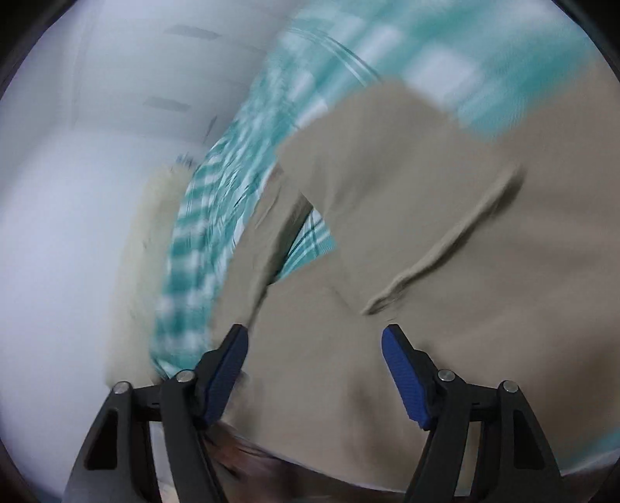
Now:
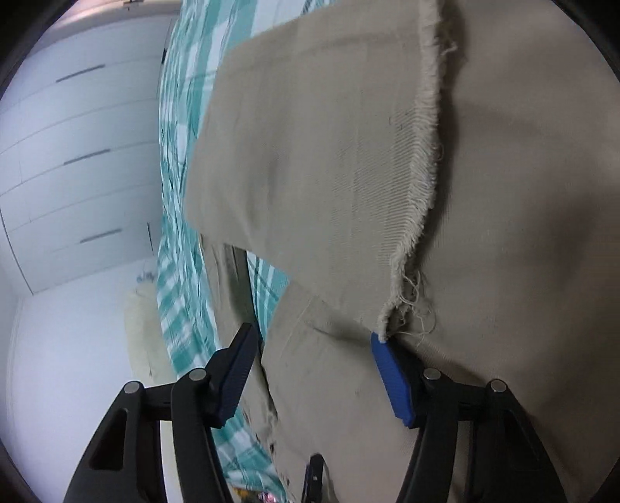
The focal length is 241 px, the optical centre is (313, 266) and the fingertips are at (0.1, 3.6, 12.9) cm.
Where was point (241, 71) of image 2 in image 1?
[387, 104]
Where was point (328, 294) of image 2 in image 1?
[352, 270]
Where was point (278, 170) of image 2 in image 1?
[373, 187]
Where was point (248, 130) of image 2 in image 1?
[369, 145]
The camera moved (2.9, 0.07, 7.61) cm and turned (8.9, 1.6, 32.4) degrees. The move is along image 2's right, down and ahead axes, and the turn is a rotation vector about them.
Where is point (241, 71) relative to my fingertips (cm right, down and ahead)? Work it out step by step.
Same point in image 1: (387, 104)
Lens distortion: too large to triangulate
Estimated depth ≈ 11.7 cm
Right of the camera ≈ -4.8 cm
Down from the camera ≈ -13.2 cm
Offset = (right, down, depth) - fingertips = (-4.8, -13.2, 11.7) - (0.1, 3.6, 12.9) = (-4.9, -16.8, -1.2) cm
Is that point where the fingertips would close? no
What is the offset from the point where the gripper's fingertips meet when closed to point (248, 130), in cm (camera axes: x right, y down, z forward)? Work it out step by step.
Same point in image 1: (369, 145)
Lens distortion: too large to triangulate
Estimated depth ≈ 12.8 cm
Right of the camera ≈ -4.0 cm
Down from the camera ≈ -8.4 cm
Offset = (right, down, depth) - fingertips = (-4.0, -8.4, 12.8) - (0.1, 3.6, 12.9) = (-4.1, -12.0, -0.1) cm
Is that point where the fingertips would close? no
